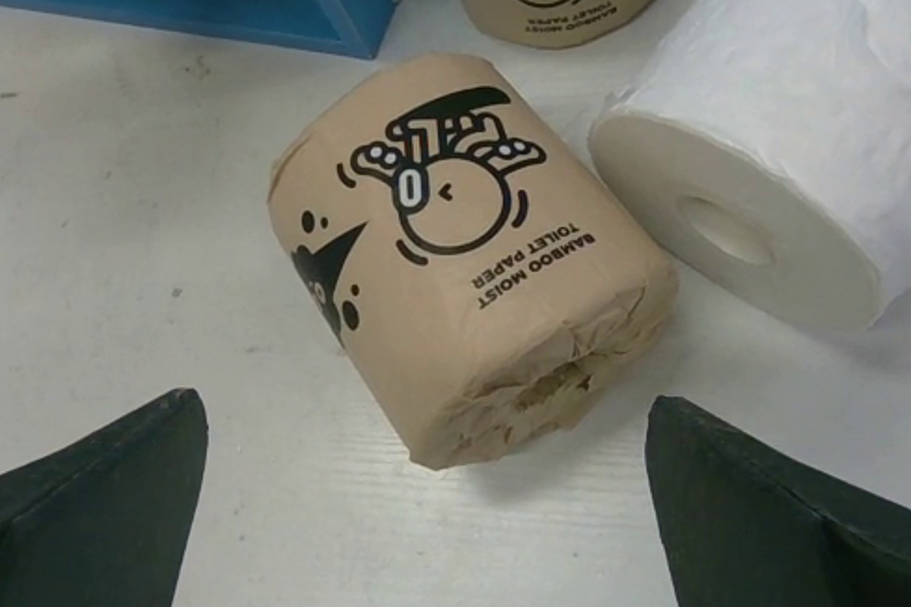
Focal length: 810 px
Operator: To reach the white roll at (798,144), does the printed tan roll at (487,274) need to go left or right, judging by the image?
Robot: right
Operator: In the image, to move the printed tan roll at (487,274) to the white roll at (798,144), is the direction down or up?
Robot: up
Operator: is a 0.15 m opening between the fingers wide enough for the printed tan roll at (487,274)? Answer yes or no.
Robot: yes
